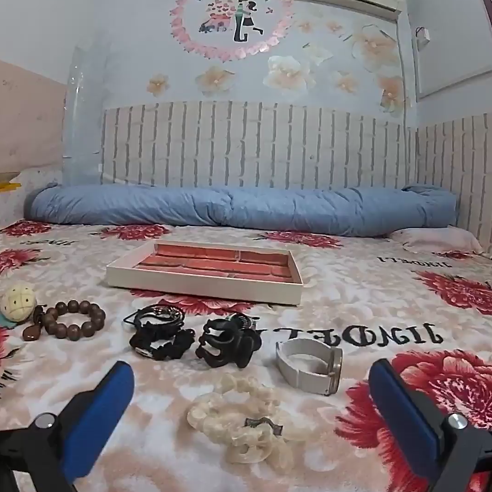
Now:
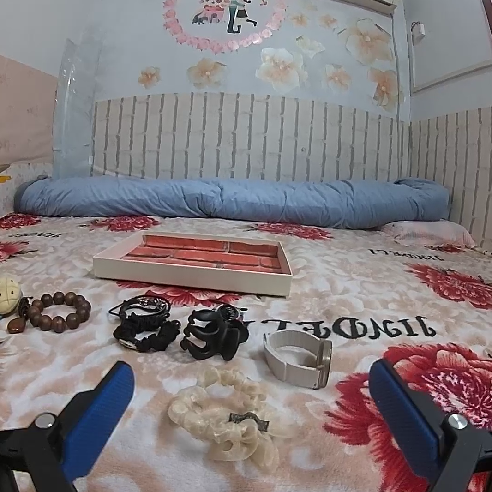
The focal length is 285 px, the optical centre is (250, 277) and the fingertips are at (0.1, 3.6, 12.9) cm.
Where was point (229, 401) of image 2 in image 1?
[245, 407]
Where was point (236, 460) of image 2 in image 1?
[252, 462]
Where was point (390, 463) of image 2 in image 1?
[398, 464]
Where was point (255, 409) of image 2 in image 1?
[269, 414]
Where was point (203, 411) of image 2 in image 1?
[220, 416]
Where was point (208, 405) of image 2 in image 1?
[225, 411]
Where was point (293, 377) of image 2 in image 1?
[306, 384]
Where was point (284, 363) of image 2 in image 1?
[297, 370]
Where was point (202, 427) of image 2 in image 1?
[220, 431]
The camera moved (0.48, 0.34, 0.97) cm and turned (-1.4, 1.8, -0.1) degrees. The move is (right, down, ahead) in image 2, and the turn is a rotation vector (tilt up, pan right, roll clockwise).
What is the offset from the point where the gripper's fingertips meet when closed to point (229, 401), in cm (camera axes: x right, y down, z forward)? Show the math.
Same point in image 1: (245, 407)
Lens distortion: too large to triangulate
Depth: about 18.7 cm
Right of the camera: about -1.4 cm
Down from the camera: about 8.8 cm
Offset = (right, down, depth) - fingertips = (-1.4, 8.8, 18.7) - (0.1, 3.6, 12.9) = (-1.5, 5.2, 5.8) cm
Would closing now pinch that exact spot? no
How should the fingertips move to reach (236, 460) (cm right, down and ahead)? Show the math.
Same point in image 1: (252, 462)
Lens distortion: too large to triangulate
Depth: about 14.2 cm
Right of the camera: about -0.8 cm
Down from the camera: about 10.7 cm
Offset = (right, down, depth) - fingertips = (-0.8, 10.7, 14.2) - (0.1, 3.6, 12.9) = (-0.9, 7.1, 1.3) cm
Would closing now pinch that exact spot? no
